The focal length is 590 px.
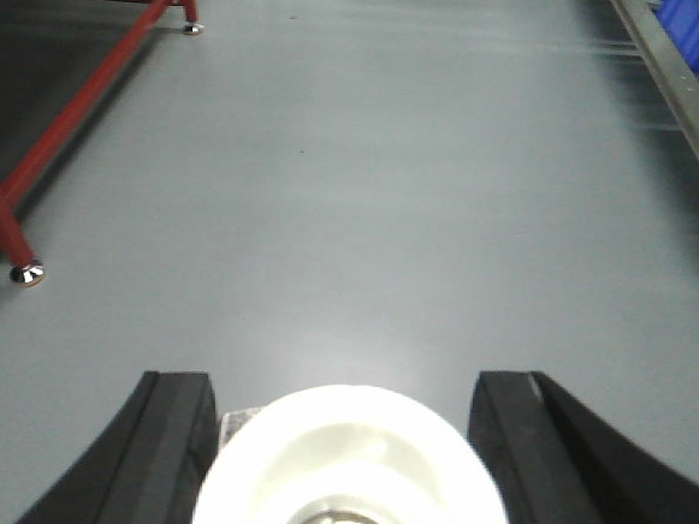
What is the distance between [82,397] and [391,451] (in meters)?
1.307

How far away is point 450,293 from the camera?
1532 mm

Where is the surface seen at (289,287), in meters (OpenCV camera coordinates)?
(-0.154, 0.066, 1.517)

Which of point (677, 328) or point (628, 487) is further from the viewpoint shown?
point (677, 328)

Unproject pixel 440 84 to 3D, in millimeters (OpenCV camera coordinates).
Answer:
(359, -698, 2336)

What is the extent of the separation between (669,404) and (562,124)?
117.5 cm

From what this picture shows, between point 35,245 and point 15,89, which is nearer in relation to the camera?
point 35,245

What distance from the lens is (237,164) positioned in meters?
1.891

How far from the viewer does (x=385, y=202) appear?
1.790 metres

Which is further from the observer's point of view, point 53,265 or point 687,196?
point 687,196

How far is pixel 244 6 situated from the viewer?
2.468 meters

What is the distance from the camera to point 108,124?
1.990 metres

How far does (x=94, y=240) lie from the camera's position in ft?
5.242

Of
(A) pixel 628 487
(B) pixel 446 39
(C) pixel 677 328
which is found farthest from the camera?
(B) pixel 446 39

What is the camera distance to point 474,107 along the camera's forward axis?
2227 mm

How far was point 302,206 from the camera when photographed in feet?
5.761

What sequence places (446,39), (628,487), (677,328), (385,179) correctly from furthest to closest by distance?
(446,39)
(385,179)
(677,328)
(628,487)

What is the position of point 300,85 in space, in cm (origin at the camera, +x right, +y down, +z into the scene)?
(-19.0, -68.1, 228.5)

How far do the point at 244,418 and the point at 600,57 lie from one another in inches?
112.09

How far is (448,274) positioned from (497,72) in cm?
122.2

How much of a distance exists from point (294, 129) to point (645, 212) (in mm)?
1154

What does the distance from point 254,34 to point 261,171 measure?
3.260 ft

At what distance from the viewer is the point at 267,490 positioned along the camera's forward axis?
0.345 feet
